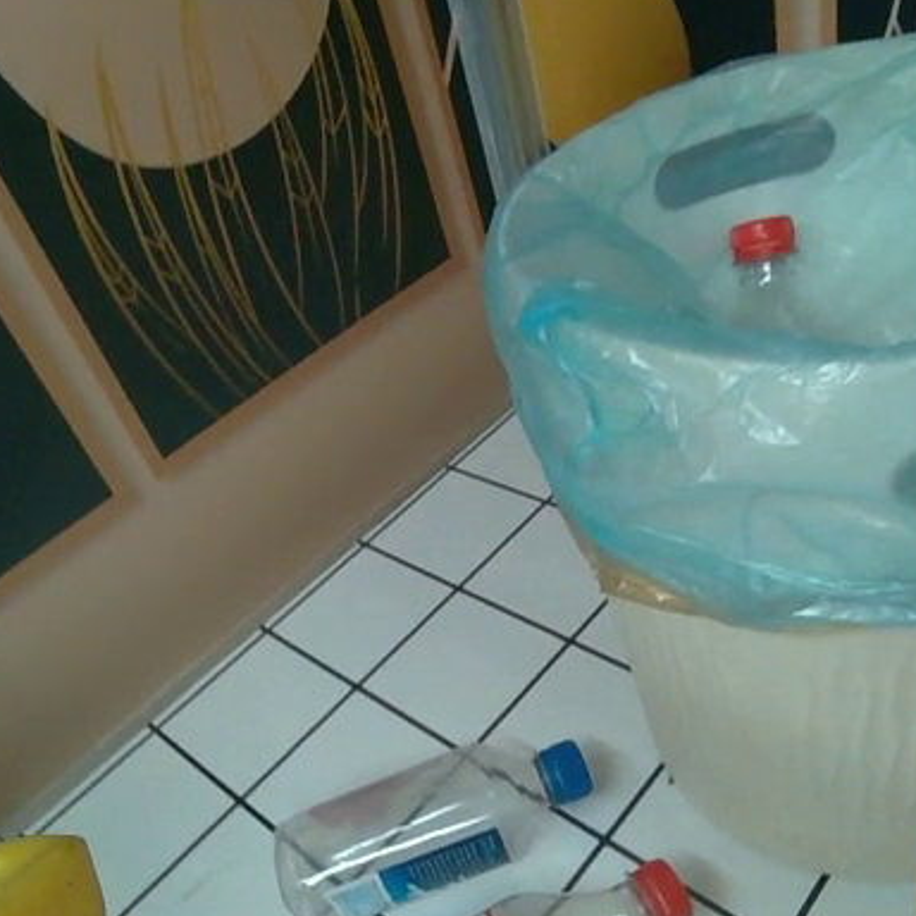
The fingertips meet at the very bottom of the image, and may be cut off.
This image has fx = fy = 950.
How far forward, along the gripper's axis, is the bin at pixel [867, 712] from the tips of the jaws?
Approx. 20.4 centimetres
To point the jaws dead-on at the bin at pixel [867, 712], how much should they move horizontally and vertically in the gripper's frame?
13.4 centimetres to the right, 13.5 centimetres down
